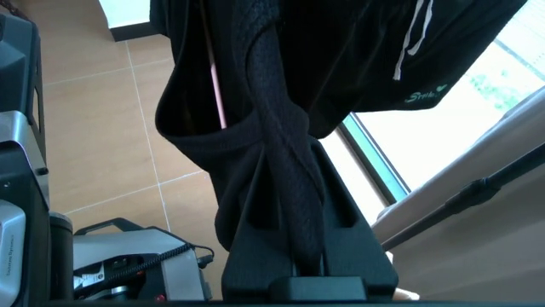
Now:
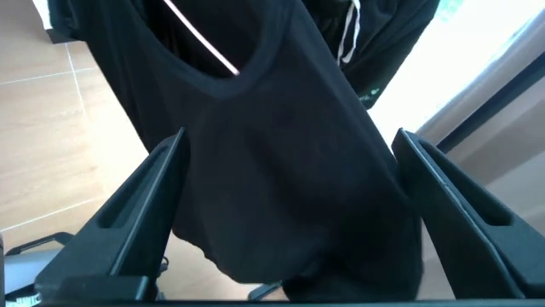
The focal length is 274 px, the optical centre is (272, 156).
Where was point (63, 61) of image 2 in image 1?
[123, 58]
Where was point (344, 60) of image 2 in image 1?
[410, 52]
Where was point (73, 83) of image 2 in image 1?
[131, 79]
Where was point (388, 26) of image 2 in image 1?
[468, 12]
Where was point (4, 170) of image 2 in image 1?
[74, 157]
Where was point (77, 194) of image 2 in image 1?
[133, 183]
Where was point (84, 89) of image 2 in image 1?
[140, 84]
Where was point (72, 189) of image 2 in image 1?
[129, 178]
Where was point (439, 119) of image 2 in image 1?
[527, 120]
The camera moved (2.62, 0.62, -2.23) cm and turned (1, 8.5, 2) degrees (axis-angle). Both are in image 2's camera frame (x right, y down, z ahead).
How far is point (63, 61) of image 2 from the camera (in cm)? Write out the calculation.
In image 1: (123, 58)
Lens distortion: too large to triangulate
Depth: about 153.9 cm
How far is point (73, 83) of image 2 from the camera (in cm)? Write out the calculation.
In image 1: (131, 79)
Lens distortion: small
Without the rotation = (131, 79) rotated by (-1, -8.5, -2) degrees = (73, 83)
Parallax in x = 73 - 73 = 0 px, too small to triangulate
Depth: about 147.1 cm
